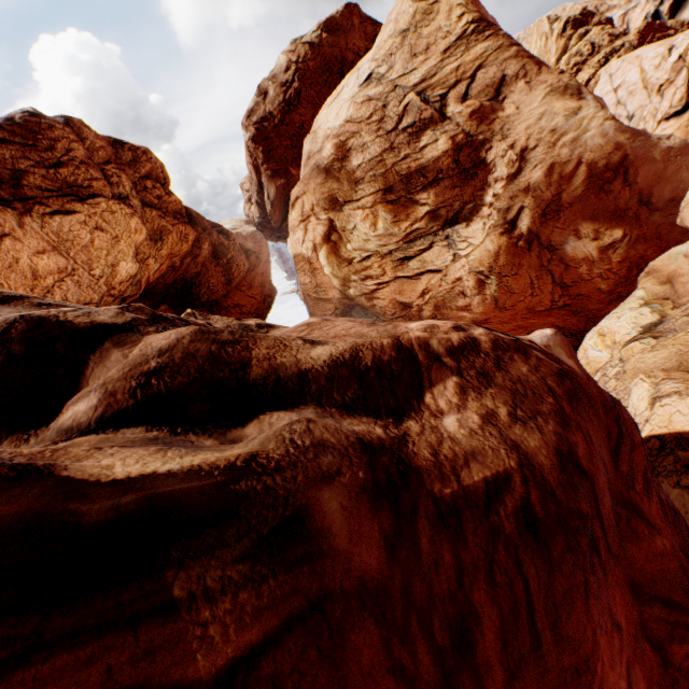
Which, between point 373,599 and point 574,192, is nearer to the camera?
point 373,599

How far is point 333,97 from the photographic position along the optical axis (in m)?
30.2

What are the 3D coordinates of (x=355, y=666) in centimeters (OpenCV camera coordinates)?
(10, 272, 291)

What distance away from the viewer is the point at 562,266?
2139cm

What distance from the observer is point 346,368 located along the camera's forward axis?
5574mm

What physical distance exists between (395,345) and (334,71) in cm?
5017

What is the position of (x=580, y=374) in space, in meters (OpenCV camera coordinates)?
(4.95, 0.62, 7.22)

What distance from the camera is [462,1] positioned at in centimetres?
2475

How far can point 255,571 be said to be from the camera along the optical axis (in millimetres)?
2898

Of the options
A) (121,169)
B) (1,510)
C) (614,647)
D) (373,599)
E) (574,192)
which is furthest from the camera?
(121,169)

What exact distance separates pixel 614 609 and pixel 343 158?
26894 mm

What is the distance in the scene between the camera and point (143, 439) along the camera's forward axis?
4473mm

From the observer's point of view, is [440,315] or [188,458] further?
[440,315]

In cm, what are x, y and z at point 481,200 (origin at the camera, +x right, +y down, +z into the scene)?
(898, -940, 2253)

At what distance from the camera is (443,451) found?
15.2ft

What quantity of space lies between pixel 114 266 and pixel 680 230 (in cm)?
3580

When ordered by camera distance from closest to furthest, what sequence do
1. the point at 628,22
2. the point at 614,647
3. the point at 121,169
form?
the point at 614,647 → the point at 121,169 → the point at 628,22

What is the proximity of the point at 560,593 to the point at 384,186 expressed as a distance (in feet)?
80.3

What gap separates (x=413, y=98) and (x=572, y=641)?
28330 millimetres

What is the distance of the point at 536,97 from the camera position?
21719 millimetres

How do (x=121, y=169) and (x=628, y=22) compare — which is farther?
(x=628, y=22)

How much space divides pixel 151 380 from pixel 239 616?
3.52 meters

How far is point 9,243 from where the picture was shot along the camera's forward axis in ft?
65.9
